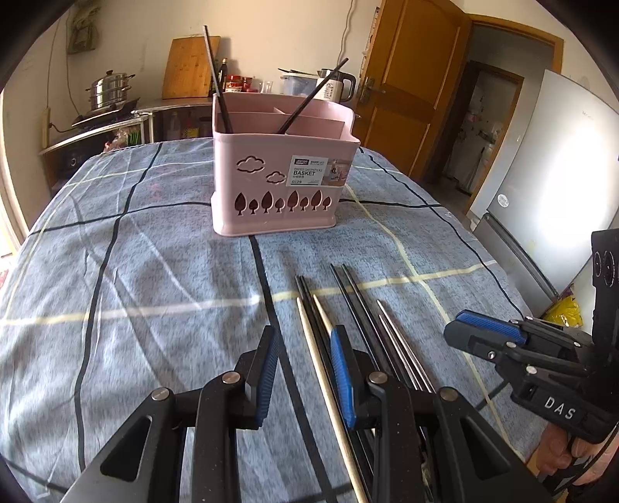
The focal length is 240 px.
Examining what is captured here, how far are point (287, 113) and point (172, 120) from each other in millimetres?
1322

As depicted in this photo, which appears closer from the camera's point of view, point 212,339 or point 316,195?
point 212,339

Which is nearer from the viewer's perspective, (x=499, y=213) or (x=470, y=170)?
(x=499, y=213)

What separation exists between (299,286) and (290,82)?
4.643 ft

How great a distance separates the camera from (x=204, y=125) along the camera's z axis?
3.802 ft

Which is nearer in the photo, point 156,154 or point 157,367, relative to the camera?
point 157,367

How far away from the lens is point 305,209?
0.259 meters

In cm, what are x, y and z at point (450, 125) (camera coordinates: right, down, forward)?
(185.0, -186.8, 222.0)

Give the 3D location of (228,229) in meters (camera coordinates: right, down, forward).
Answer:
(-0.082, -0.044, 0.238)

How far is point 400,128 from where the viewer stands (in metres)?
1.332

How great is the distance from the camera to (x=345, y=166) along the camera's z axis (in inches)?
9.15

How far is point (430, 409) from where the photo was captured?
6.3 cm

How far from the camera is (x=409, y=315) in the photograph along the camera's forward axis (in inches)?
8.22

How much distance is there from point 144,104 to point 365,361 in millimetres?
1515

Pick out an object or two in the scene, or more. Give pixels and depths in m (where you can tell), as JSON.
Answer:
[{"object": "steamer pot", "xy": [108, 92]}, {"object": "pink basket", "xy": [282, 181], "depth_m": 0.221}, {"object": "fridge", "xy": [553, 163]}, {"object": "cutting board", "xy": [190, 65]}, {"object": "wooden door", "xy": [409, 89], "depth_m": 1.109}]

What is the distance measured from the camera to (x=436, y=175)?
9.153ft

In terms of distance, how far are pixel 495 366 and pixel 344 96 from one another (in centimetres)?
138.4

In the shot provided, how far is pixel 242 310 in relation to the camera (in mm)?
180
